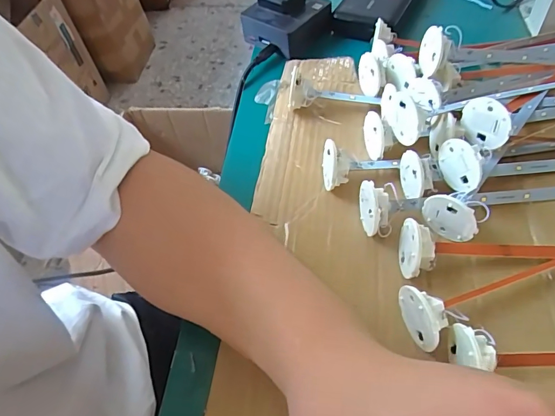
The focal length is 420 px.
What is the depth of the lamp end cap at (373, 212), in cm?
30.0
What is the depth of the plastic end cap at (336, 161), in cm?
32.4
